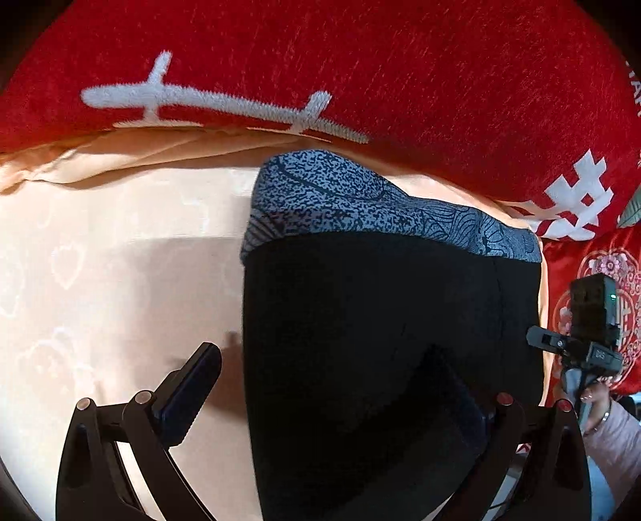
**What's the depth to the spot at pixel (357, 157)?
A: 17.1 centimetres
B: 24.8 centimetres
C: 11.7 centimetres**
A

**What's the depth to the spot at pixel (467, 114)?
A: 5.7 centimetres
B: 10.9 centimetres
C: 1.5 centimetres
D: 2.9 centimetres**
B

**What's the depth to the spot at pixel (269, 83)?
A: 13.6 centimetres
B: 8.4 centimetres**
B

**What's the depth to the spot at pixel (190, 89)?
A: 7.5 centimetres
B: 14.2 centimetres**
A

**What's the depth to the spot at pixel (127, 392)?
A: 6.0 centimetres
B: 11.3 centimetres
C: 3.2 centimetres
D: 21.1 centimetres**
B

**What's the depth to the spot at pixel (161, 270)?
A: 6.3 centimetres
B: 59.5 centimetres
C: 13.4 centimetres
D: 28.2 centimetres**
C

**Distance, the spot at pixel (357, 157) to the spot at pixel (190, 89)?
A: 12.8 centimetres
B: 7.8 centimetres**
A

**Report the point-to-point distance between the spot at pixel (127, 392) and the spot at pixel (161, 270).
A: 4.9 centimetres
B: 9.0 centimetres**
B

